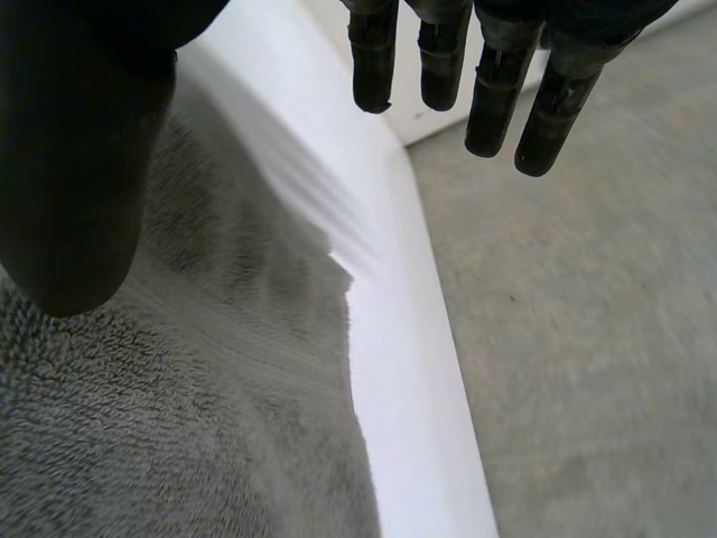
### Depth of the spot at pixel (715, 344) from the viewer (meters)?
about 0.505 m

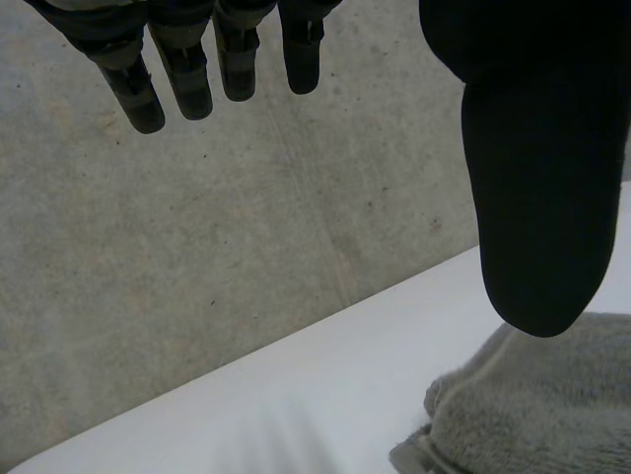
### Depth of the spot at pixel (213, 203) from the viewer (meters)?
about 0.605 m

